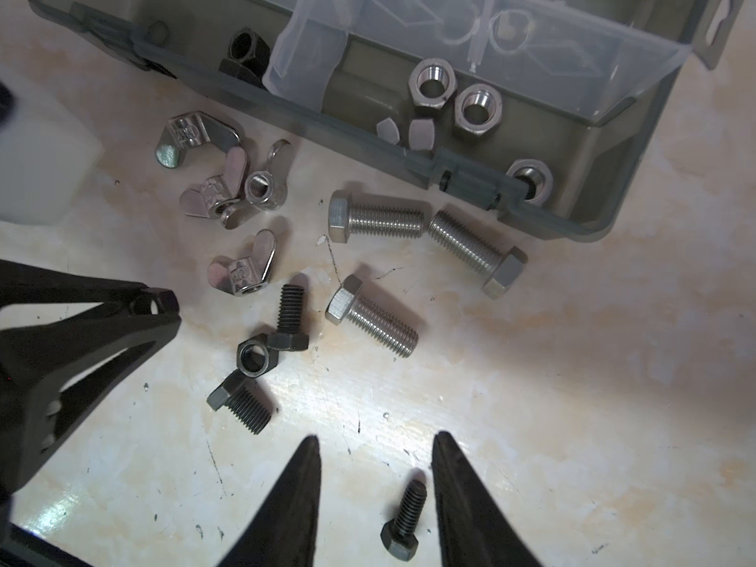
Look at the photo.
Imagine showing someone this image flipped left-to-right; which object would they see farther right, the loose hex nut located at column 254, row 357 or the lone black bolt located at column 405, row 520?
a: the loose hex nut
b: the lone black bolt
a
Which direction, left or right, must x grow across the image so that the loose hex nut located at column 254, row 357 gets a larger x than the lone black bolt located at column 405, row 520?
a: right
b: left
b
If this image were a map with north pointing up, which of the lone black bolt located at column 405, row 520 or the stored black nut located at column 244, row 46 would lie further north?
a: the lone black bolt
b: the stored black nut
b
